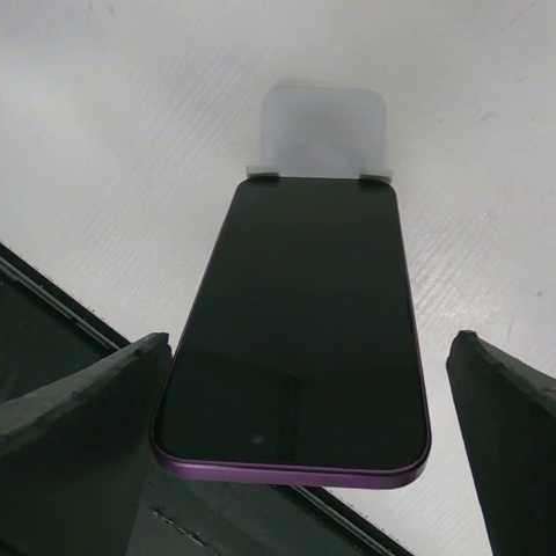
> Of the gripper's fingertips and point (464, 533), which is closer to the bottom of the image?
point (464, 533)
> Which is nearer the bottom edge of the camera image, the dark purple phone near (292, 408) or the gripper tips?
the dark purple phone near (292, 408)
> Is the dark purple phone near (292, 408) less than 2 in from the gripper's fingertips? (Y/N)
Y
